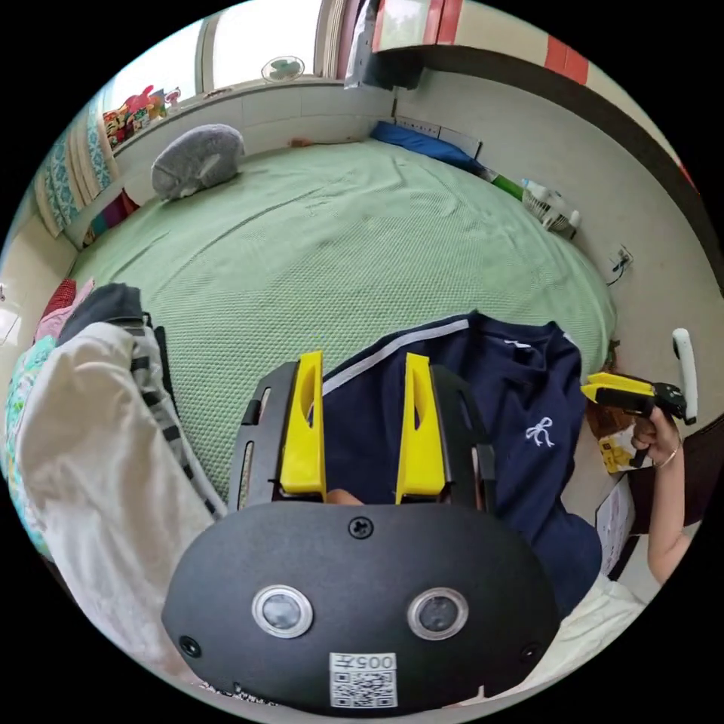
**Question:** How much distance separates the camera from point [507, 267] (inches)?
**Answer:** Approximately 16.1 in.

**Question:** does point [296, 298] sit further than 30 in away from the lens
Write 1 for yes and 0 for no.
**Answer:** 0

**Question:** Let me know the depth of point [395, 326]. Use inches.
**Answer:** Approximately 12.6 in.

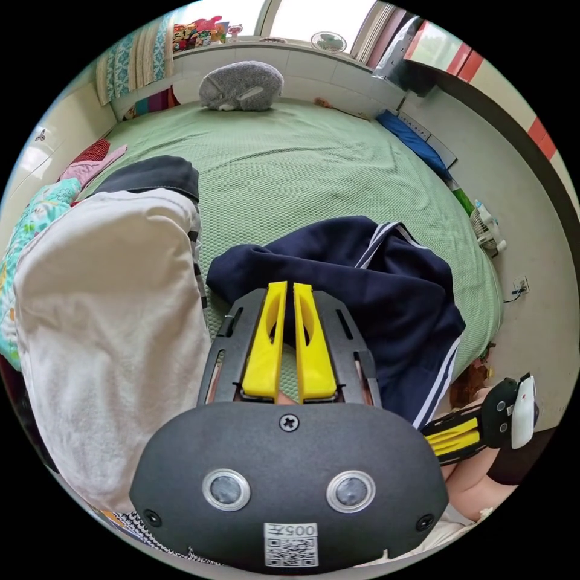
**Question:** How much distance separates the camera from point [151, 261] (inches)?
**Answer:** Approximately 4.4 in.

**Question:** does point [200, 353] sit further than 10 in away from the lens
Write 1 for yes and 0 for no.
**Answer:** 0

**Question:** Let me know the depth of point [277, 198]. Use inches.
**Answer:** Approximately 13.8 in.

